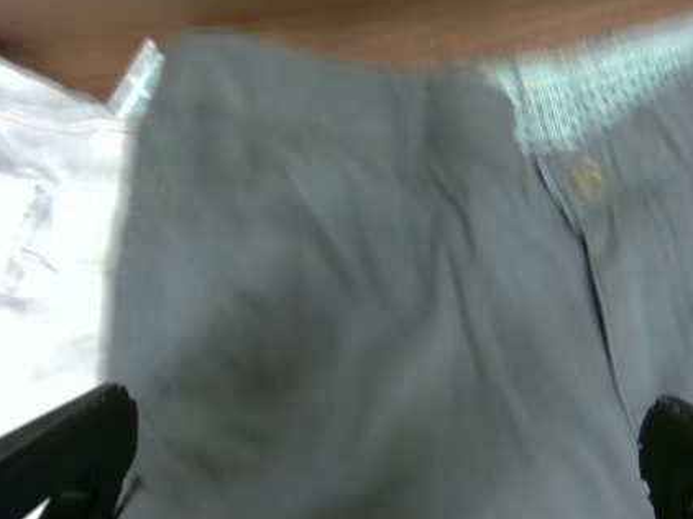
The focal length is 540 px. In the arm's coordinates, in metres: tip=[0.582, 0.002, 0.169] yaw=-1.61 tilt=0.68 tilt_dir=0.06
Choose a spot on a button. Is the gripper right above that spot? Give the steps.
Button: at (585, 169)
Where the gripper would land: (416, 370)
Offset right in the image ~ 0.086 m
Offset up in the image ~ 0.100 m
Image right, in the arm's axes = (cos(yaw), sin(yaw)) = (cos(-1.61), sin(-1.61)) = (-0.039, -0.999)
Image up, in the arm's axes = (-sin(yaw), cos(yaw)) = (0.999, -0.039)
Move = offset right * image right + offset up * image up = 0.086 * (-0.039, -0.999) + 0.100 * (0.999, -0.039) = (0.097, -0.090) m
New position = tip + move = (0.582, 0.002) + (0.097, -0.090) = (0.679, -0.088) m
Length of the move = sqrt(0.097**2 + (-0.090)**2) = 0.132 m
Lined up (within 0.02 m)? 0.132 >= 0.02, so no
